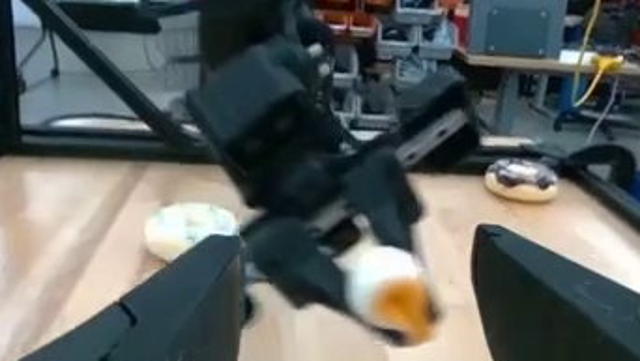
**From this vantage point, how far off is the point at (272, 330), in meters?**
0.427 m

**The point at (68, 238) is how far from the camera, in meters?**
0.531 m

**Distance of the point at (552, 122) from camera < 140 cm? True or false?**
false

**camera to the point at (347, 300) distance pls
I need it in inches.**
10.2 in

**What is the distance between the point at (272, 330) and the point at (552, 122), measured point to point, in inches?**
131.0 in

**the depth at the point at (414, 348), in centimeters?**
41.9 cm

